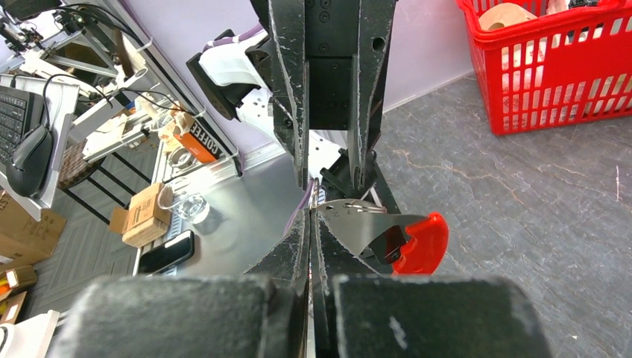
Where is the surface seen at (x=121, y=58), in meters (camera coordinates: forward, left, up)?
(0.626, 0.379, 0.238)

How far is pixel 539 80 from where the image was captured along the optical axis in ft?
1.61

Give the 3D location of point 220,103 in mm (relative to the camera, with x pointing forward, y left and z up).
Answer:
(536, 157, 128)

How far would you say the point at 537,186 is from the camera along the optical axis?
0.53m

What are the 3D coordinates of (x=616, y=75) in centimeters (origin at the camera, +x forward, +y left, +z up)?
(46.9, -44.4, 15.3)

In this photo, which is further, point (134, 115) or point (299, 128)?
point (134, 115)

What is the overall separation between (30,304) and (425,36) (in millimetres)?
2736

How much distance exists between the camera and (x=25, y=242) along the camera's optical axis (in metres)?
2.24

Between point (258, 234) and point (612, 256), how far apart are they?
580 millimetres

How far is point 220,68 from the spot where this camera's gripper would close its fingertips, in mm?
384

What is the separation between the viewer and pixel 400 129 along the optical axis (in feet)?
2.35

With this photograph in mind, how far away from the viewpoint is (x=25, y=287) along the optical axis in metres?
2.14

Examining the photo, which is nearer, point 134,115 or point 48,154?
point 48,154

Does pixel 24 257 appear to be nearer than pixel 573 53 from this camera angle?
No

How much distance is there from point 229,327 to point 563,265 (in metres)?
0.56

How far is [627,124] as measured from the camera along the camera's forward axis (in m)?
0.53

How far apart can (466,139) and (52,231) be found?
299.4 cm

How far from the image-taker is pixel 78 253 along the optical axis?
2220 mm

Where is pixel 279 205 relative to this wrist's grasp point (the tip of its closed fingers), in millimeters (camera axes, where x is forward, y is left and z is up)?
(562, 77, -39)

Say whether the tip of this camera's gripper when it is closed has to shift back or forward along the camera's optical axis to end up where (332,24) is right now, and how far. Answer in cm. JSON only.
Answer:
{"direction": "forward", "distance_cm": 4.3}

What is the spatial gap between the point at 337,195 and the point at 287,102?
0.31 meters

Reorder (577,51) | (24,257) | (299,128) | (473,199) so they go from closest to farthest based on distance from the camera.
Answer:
(299,128), (577,51), (473,199), (24,257)

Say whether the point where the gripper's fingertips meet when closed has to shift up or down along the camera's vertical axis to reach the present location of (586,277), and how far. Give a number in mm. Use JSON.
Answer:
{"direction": "down", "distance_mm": 114}

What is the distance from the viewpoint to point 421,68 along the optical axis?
0.78 metres

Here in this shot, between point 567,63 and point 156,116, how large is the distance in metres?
0.96

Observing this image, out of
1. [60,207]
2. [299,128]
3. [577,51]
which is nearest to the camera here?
[299,128]

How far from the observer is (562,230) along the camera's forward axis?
471mm
